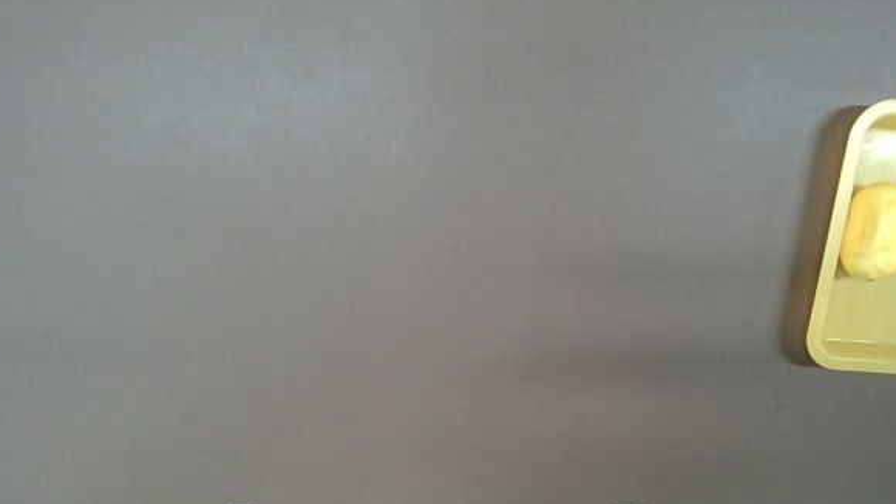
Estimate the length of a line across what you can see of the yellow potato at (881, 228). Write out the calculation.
True size ≈ 9.1 cm
Edges: (869, 279), (893, 184)
Size in the image = √((893 − 869)² + (279 − 184)²) = 98 px
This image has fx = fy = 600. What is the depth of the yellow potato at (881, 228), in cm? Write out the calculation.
Depth = focal length × true size / size in the image = 600 × 9.1 / 98 = 55.7 cm
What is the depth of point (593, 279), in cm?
62.2
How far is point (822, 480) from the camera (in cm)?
66.9
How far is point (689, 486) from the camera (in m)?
0.68
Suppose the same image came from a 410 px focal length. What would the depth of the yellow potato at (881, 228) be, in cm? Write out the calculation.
Depth = focal length × true size / size in the image = 410 × 9.1 / 98 = 38.1 cm
